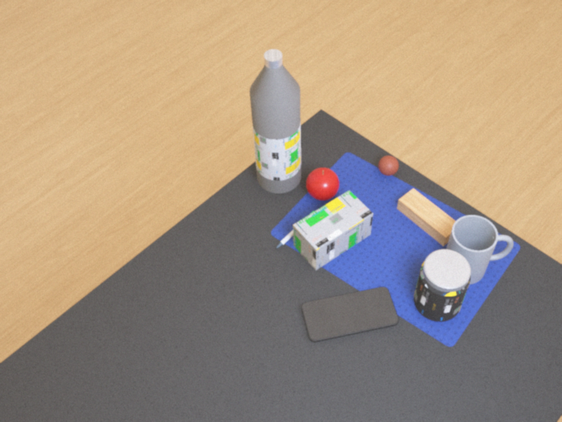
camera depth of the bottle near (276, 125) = 3.9 ft.
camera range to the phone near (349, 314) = 3.9 ft.
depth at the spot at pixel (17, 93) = 9.0 ft.
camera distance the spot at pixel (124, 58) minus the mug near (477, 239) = 5.3 ft.
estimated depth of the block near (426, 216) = 4.2 ft.
